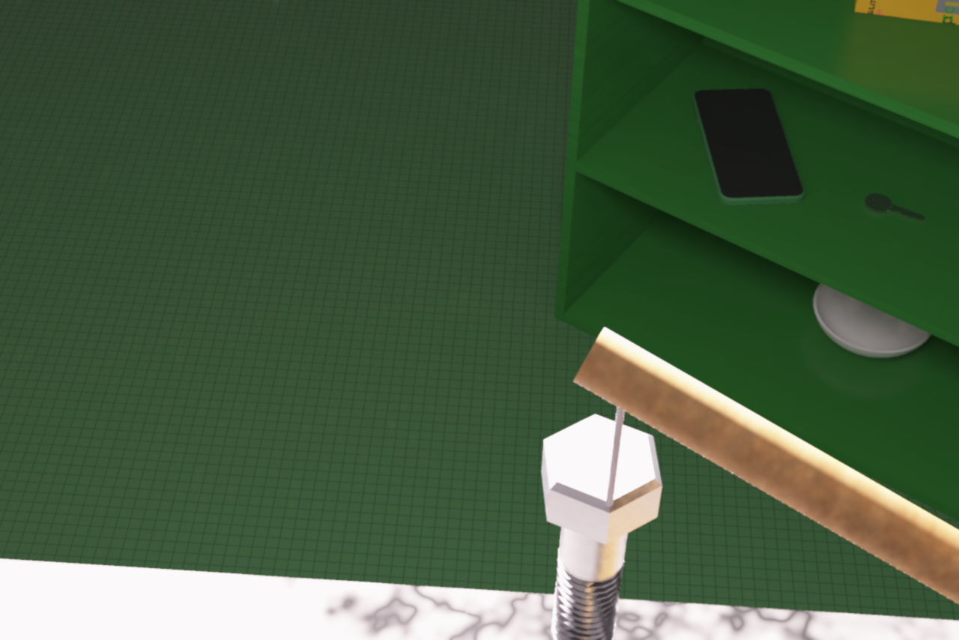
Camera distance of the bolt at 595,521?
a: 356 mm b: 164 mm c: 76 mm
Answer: a
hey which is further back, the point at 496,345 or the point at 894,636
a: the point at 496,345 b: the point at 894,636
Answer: a
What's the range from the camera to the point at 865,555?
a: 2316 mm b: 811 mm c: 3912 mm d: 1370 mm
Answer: d
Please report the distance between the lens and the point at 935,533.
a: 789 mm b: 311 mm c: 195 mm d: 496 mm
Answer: b
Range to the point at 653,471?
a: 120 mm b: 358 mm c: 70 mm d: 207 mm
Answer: b
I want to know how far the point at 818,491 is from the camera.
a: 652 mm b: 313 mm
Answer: b
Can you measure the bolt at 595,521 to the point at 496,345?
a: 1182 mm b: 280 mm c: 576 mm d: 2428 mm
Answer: a
